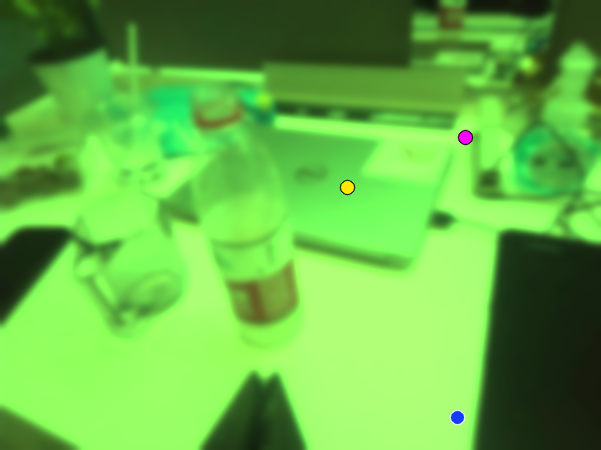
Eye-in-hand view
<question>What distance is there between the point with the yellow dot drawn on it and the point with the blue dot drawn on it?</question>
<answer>approx. 0.283m</answer>
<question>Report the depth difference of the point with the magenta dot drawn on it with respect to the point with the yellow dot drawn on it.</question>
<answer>approx. 0.104m</answer>
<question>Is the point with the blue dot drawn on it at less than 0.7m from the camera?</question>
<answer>yes</answer>
